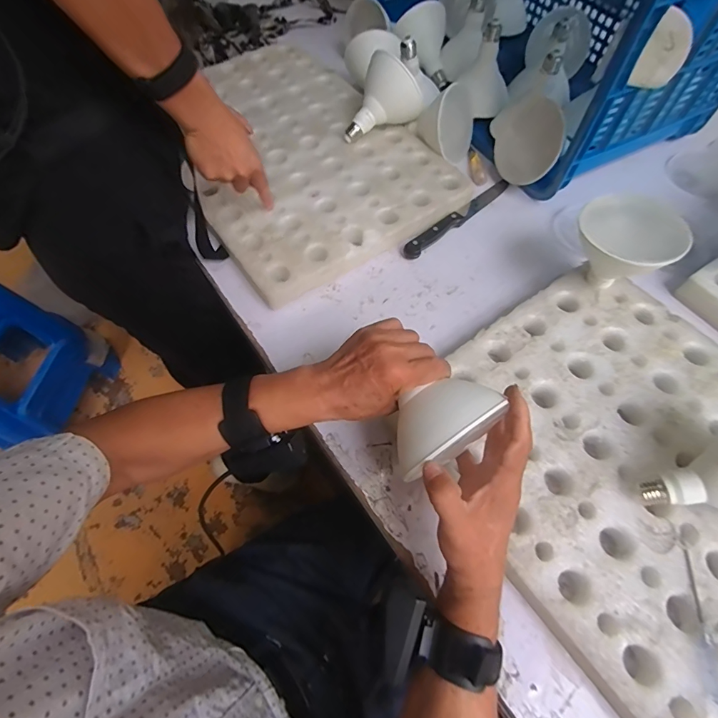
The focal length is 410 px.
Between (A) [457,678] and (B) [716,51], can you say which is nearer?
(A) [457,678]

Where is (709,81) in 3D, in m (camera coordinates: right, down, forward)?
(0.535, -0.425, 0.622)

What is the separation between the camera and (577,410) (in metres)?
0.448

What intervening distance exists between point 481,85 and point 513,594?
0.773m

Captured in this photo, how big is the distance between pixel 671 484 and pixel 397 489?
0.261 meters

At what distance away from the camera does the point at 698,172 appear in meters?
0.701

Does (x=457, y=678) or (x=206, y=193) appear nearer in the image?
(x=457, y=678)

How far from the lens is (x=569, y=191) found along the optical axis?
669 mm

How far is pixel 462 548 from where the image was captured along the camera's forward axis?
0.293m

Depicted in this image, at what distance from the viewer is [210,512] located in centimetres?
117.9

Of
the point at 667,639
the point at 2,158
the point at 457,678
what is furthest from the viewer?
the point at 2,158

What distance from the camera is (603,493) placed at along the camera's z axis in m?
0.404

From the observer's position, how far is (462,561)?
301 mm

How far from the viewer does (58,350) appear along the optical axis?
1.168 meters

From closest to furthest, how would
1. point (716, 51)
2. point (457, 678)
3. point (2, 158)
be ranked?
point (457, 678), point (2, 158), point (716, 51)

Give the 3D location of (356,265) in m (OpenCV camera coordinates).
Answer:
(-0.004, -0.136, 0.593)

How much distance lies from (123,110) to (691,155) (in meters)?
0.896

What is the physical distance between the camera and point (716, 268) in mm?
553

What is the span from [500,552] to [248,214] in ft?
1.759

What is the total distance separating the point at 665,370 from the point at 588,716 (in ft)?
1.172

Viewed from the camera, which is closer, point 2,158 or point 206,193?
point 2,158

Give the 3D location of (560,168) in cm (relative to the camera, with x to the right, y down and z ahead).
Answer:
(30.0, -28.3, 60.5)

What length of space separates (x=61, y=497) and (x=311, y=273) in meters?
0.371
